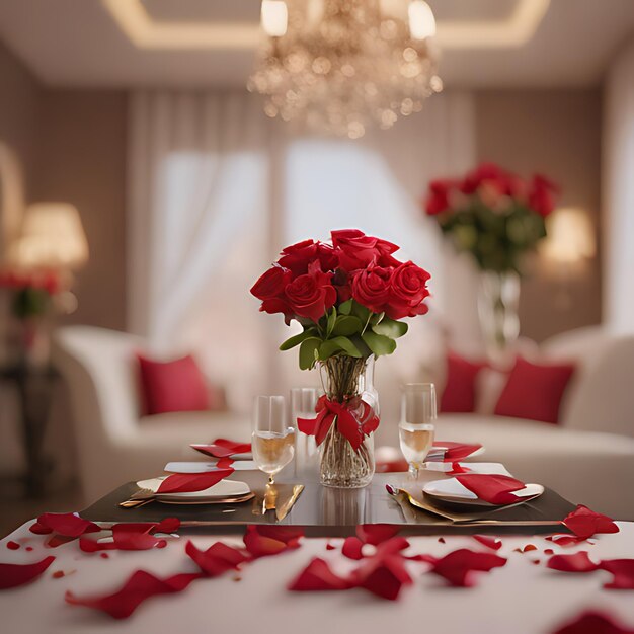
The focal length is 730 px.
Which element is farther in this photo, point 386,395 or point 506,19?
point 506,19

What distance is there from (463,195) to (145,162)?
2.33m

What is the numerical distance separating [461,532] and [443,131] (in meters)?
4.54

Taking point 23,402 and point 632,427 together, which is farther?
point 23,402

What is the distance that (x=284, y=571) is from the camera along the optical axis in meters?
1.00

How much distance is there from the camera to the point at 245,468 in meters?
1.65

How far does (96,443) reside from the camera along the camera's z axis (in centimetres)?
306

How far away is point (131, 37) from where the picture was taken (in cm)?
454

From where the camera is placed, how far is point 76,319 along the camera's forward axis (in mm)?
5266

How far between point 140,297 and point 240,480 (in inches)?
152

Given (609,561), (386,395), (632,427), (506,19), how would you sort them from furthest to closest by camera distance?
1. (506,19)
2. (386,395)
3. (632,427)
4. (609,561)

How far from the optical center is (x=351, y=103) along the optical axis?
143 inches

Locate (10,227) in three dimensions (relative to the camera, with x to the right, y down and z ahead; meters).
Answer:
(-1.97, -0.58, 4.71)

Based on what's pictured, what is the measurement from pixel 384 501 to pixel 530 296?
420 centimetres

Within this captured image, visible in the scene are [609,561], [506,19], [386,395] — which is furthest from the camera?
[506,19]

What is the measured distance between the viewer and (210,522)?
3.98 ft

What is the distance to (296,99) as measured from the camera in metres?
3.49

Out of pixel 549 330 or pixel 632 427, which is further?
pixel 549 330

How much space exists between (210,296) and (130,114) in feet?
4.74

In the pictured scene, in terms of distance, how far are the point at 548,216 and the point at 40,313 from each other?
9.96ft

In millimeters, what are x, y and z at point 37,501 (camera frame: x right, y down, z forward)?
(-1490, 987, 3908)

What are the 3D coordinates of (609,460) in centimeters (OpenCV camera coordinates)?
(107, 52, 268)

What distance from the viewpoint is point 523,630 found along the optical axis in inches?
32.5
